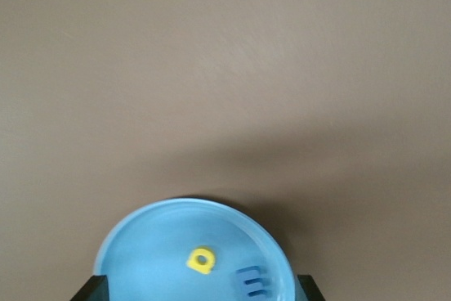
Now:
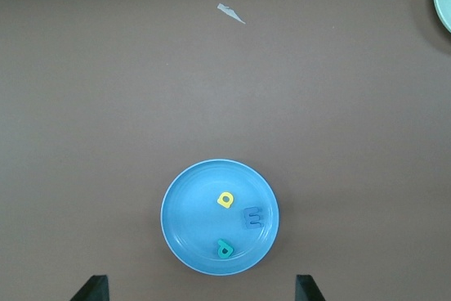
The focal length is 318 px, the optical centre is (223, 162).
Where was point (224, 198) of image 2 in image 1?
[198, 258]
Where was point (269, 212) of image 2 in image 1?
[277, 275]
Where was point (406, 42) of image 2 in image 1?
out of view
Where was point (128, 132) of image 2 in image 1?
[25, 160]
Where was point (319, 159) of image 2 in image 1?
[364, 175]
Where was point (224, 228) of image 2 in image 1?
out of view
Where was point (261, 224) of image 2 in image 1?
[268, 293]
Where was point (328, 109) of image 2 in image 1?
[377, 78]
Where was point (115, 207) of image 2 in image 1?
[31, 280]
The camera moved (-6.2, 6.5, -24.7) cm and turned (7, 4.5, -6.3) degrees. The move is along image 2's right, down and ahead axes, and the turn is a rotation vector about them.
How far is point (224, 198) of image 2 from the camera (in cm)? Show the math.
Match in image 1: (198, 258)
Lens distortion: small
With the camera's turn undone = (198, 258) rotated by (-7, -4.5, 6.3) degrees = (158, 299)
Disparity in y = 299 − 198 = 101 px
Pixels from centre = 299 − 162 = 137 px
Depth = (focal length × move down − pixels from centre × move ahead) / disparity = (318 × 6.5 − 137 × (-24.7)) / 101 = (2067 − (-3383.9)) / 101 = 5450.9 / 101 = 54.0 cm
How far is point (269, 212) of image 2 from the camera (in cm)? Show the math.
Match in image 1: (277, 275)
Lens distortion: small
With the camera's turn undone = (277, 275) rotated by (-7, -4.5, 6.3) degrees = (238, 324)
Disparity in y = 324 − 212 = 112 px
Pixels from centre = 324 − 162 = 162 px
Depth = (focal length × move down − pixels from centre × move ahead) / disparity = (318 × 6.5 − 162 × (-24.7)) / 112 = (2067 − (-4001.4)) / 112 = 6068.4 / 112 = 54.2 cm
